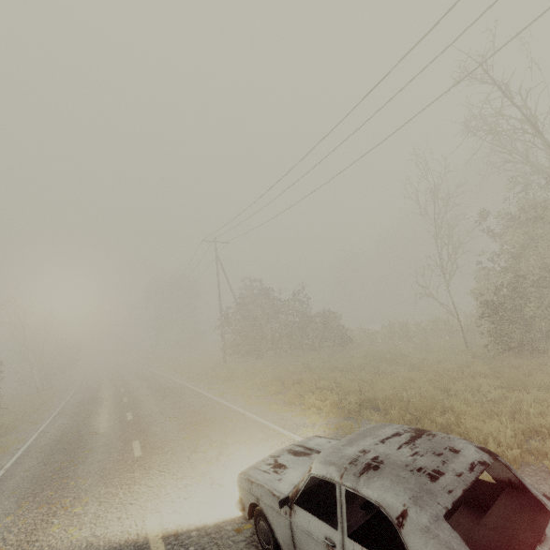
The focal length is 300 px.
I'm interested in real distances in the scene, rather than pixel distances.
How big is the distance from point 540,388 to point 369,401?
4.61m

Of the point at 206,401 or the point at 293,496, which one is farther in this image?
the point at 206,401

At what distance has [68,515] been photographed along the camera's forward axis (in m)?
5.87

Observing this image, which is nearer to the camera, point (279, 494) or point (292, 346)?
point (279, 494)

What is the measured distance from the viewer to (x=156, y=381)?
23382 mm

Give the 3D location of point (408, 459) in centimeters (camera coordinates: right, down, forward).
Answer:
(128, 176, 290)

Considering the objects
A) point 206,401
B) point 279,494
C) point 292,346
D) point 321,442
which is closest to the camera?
point 279,494

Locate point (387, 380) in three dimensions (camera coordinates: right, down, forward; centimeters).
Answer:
(417, 393, 1118)

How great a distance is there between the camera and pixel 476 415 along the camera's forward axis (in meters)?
6.60

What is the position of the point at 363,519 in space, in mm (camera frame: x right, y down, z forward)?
(859, 2378, 2972)

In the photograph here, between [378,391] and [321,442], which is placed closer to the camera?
[321,442]

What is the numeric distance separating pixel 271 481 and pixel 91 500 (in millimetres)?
4782

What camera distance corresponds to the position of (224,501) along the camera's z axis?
17.7 ft

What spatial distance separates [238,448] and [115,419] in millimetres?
8203

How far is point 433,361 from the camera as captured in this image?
13.0 m

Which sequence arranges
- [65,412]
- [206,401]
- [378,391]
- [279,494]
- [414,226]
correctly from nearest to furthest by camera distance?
[279,494] < [378,391] < [206,401] < [65,412] < [414,226]

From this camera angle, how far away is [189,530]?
187 inches

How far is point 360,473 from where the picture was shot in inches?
113

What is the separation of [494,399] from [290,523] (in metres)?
7.75

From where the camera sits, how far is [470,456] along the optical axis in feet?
9.51
